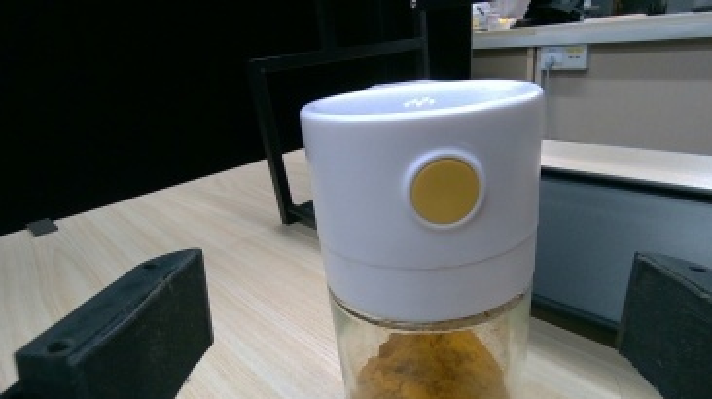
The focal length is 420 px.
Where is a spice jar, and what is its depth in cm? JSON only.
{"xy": [423, 146], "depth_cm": 8.3}
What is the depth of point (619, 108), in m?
1.439
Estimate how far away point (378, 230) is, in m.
0.093
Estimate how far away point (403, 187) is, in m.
0.087
